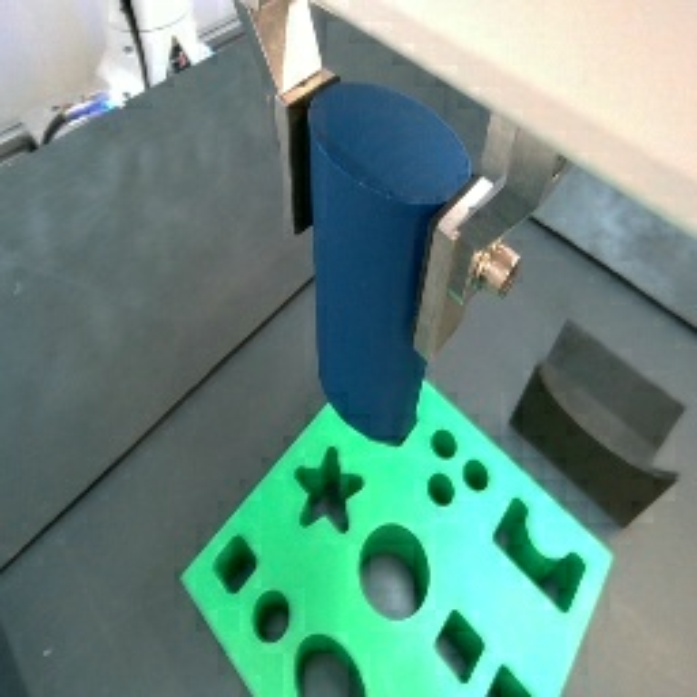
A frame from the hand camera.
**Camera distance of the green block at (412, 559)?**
34.9 centimetres

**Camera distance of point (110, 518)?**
38.0 centimetres

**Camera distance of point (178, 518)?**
38.0 centimetres

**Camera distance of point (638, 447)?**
40.9 centimetres

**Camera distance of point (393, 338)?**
15.8 centimetres

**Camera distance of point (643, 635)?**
34.0 centimetres

